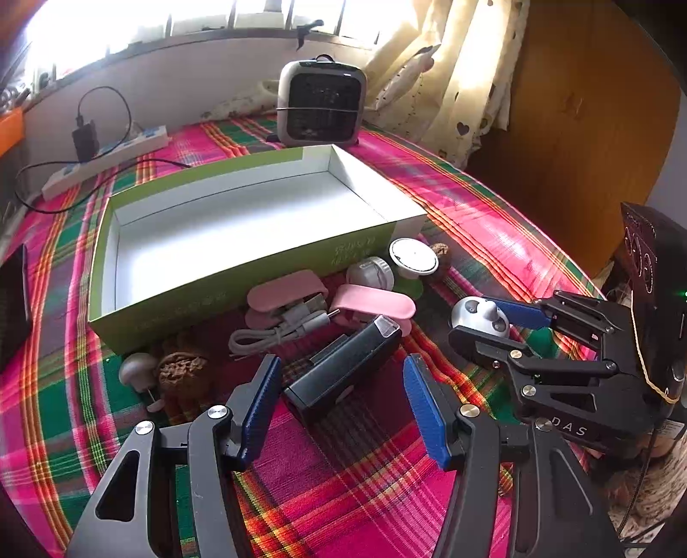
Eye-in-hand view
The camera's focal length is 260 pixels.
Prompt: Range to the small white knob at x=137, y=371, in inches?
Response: approximately 3.7 in

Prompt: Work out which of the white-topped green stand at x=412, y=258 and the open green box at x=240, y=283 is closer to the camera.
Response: the open green box

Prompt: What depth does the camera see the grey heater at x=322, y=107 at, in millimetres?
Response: approximately 285 mm

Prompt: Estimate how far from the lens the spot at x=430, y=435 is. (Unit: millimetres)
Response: approximately 76 mm

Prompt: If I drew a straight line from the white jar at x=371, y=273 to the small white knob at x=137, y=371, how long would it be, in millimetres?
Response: approximately 141 mm

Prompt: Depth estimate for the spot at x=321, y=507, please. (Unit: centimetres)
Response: approximately 9.1 cm

